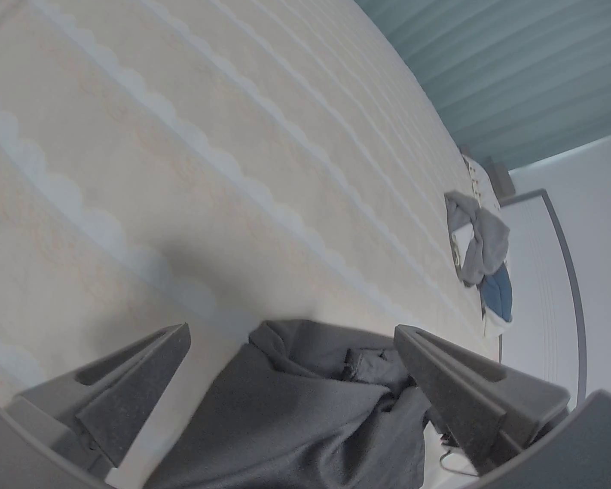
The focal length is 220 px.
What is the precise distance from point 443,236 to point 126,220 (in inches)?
19.35

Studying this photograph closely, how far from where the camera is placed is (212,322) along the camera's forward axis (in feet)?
0.367

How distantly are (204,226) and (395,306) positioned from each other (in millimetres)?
212

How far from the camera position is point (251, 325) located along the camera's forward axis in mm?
127

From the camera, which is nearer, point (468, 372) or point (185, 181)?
point (468, 372)

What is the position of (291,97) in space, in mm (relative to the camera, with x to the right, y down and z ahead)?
(-12, -142, 187)

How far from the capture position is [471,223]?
465mm

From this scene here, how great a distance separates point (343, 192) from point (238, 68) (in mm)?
149

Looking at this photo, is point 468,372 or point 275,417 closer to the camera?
point 468,372

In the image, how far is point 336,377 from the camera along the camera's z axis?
0.142m

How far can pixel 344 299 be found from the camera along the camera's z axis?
0.183m

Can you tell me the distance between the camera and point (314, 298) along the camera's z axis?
0.162 m

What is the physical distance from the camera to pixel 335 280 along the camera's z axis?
0.180 meters

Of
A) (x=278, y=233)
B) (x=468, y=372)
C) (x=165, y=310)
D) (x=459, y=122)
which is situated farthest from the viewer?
(x=459, y=122)

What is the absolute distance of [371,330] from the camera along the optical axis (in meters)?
0.201

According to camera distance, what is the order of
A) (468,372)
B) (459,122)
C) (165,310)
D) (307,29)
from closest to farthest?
(468,372) → (165,310) → (307,29) → (459,122)

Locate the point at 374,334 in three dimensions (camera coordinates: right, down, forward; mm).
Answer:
(62, 82, 191)

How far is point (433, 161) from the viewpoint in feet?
1.689

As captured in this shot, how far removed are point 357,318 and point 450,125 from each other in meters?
1.668

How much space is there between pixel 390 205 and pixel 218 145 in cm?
22.0

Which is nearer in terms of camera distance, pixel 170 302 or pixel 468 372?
pixel 468 372

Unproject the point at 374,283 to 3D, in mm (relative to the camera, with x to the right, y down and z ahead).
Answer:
(67, 39, 215)

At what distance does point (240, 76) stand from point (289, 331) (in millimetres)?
198
